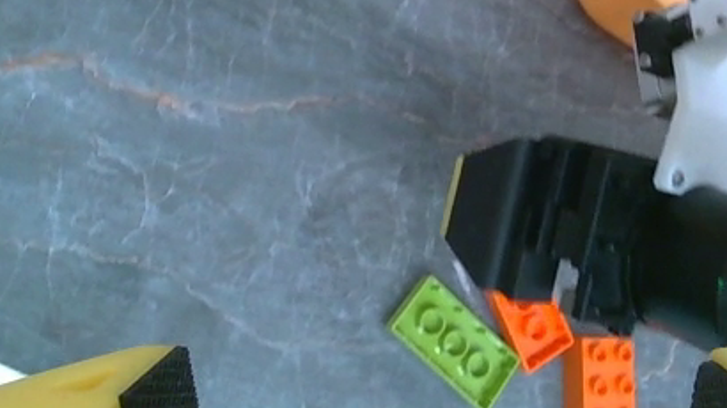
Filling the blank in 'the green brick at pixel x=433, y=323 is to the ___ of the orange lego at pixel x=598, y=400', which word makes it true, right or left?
left
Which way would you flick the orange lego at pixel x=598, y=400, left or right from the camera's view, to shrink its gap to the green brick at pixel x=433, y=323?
left
